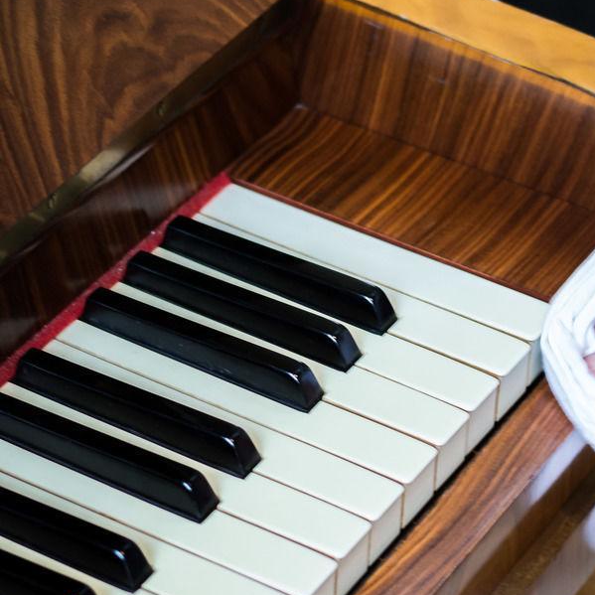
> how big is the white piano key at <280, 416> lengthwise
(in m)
About 0.138 m
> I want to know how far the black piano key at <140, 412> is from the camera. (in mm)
About 756 mm
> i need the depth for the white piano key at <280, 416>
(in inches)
About 30.2 in
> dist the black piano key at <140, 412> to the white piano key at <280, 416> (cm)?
About 4.8 cm
